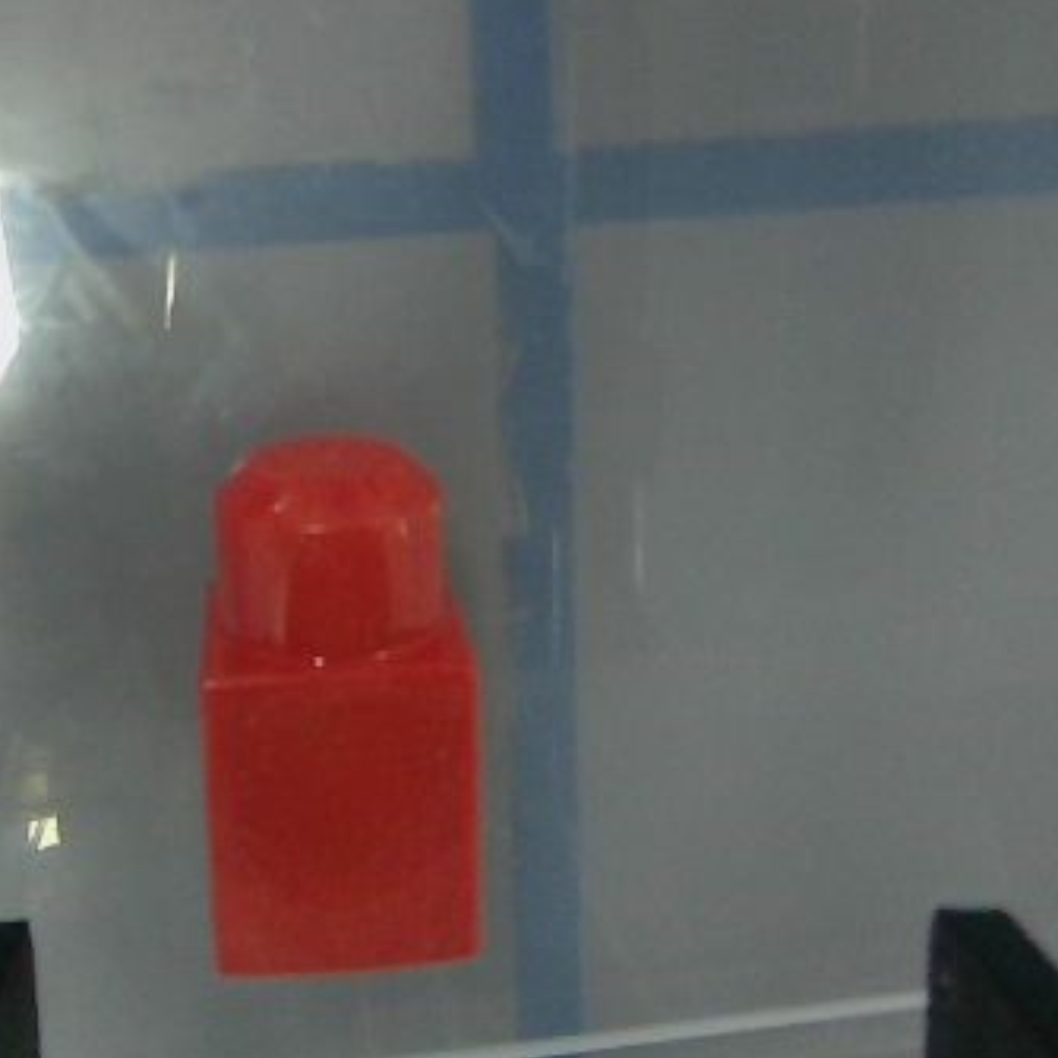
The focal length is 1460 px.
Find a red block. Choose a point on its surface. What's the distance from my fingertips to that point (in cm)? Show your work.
Where the fingertips would meet: pixel (472, 948), depth ~ 16.0 cm
Red block: pixel (339, 667), depth ~ 16.0 cm
Ahead = object depth - fingertip depth = 16.0 - 16.0 = 0.0 cm
Right of the fingertips ~ -1.5 cm
Down from the fingertips ~ -3.1 cm
Distance = sqrt(ahead**2 + right**2 + down**2) = sqrt(0.0**2 + (-1.5)**2 + (-3.1)**2) = 3.4 cm
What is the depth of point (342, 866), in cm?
16.3
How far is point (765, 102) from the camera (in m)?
0.184
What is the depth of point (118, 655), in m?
0.196
